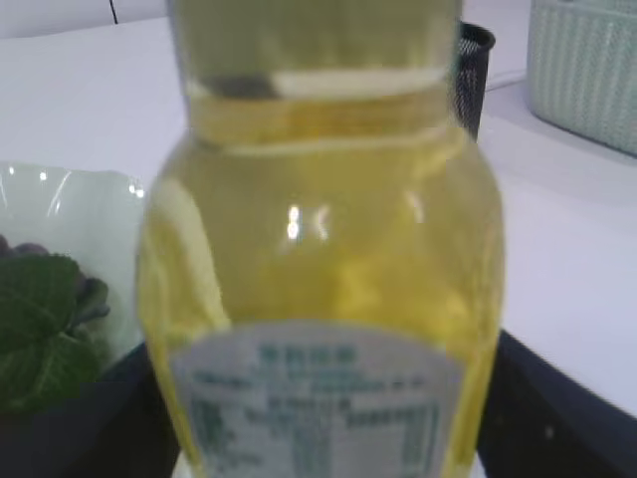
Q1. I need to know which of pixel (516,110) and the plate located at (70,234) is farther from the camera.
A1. pixel (516,110)

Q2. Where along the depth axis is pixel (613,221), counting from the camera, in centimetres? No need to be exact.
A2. 29 centimetres

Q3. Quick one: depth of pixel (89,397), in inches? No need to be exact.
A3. 3 inches

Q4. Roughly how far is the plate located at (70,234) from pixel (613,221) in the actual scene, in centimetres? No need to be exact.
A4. 30 centimetres

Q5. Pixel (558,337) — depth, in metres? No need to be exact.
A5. 0.22 metres

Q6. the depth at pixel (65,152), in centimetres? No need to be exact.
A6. 41 centimetres

